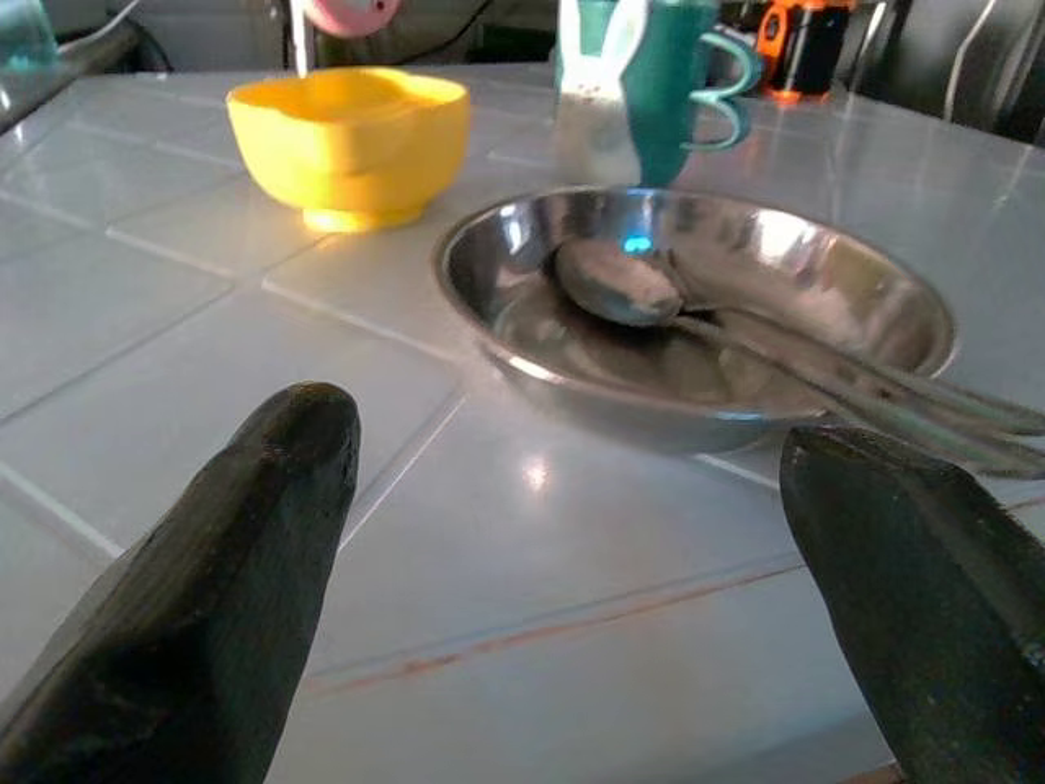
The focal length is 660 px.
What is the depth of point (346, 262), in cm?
28.7
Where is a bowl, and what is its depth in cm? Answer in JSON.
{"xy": [350, 144], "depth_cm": 25.4}
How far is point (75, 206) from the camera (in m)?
0.34
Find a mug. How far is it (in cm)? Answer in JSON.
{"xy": [645, 82], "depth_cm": 32.1}
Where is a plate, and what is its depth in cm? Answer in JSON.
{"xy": [817, 288], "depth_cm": 24.8}
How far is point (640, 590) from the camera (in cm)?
15.0
